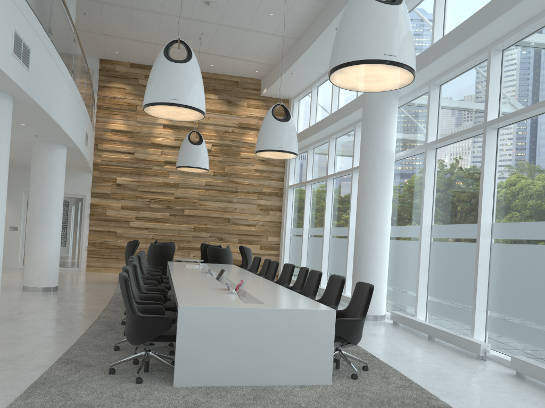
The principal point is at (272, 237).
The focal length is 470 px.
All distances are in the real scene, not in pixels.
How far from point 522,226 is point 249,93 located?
1146 centimetres

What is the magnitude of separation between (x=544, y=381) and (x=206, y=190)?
12.1m

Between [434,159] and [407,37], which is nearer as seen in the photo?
[407,37]

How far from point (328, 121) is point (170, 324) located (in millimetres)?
8701

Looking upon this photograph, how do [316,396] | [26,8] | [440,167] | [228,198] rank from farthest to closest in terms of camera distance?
[228,198] > [440,167] > [26,8] > [316,396]

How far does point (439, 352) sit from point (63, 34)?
794 cm

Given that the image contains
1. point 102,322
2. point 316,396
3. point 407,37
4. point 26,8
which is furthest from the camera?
point 102,322

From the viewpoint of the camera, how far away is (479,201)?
21.6 ft

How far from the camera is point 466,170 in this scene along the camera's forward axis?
7.22 meters

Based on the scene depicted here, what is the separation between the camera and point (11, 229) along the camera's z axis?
14.3 meters

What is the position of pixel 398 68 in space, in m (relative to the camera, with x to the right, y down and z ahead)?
(1.21, -1.60, 4.50)

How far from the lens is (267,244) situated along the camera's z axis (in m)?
15.9

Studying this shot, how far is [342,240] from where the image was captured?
39.1 feet

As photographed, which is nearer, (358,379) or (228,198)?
(358,379)

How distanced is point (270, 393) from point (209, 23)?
33.9 ft

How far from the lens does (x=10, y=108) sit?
6.34m

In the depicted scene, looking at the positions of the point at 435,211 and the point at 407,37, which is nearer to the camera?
the point at 407,37

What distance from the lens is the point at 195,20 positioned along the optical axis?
1174cm

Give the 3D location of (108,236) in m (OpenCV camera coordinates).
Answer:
(-5.15, 0.00, 14.87)

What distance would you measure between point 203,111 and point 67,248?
10.0 metres

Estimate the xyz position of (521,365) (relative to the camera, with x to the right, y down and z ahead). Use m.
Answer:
(2.79, 1.45, 5.28)

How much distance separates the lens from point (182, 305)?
4262 mm

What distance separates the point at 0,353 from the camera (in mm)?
4982
